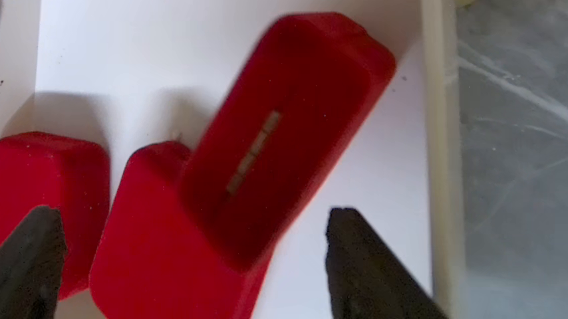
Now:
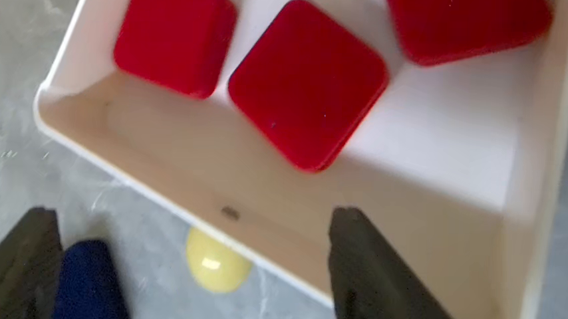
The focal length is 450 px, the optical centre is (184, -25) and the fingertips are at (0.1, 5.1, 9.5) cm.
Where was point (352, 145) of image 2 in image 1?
out of view
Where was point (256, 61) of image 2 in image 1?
[109, 252]
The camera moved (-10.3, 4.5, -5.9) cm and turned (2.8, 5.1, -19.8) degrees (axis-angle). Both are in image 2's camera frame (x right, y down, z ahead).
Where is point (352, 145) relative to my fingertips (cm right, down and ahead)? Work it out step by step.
Same point in image 1: out of view, so can't triangulate
Estimated depth ≈ 20.2 cm
Right of the camera ≈ 7.5 cm
Down from the camera ≈ 7.1 cm
Offset = (right, down, depth) − fingertips = (7.5, 7.1, 20.2) − (0.1, 5.1, 9.5) = (7.4, 2.0, 10.7) cm
Between the fingers? no
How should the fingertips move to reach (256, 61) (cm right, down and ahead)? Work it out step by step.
Same point in image 1: (109, 252)
Lens distortion: small
Corrected for the turn = (109, 252) rotated by (-2.8, -5.1, 19.8) degrees = (-35, 240)
Disparity in x = -35 − 256 = -291 px
Pixels from centre = -35 − 184 = -219 px
Depth = (focal length × move right − pixels from centre × move ahead) ÷ disparity = (450 × (-10.3) − (-219) × (-5.9)) ÷ (-291) = (-4635 − 1292.1) ÷ (-291) = -5927.1 ÷ (-291) = 20.4 cm
Right of the camera ≈ 3.3 cm
Down from the camera ≈ 3.6 cm
Offset = (right, down, depth) − fingertips = (3.3, 3.6, 20.4) − (0.1, 5.1, 9.5) = (3.2, -1.5, 10.9) cm
Between the fingers? no
